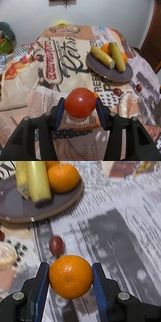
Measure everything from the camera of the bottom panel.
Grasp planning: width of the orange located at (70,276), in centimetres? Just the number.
3.5
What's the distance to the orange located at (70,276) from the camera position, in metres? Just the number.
0.108
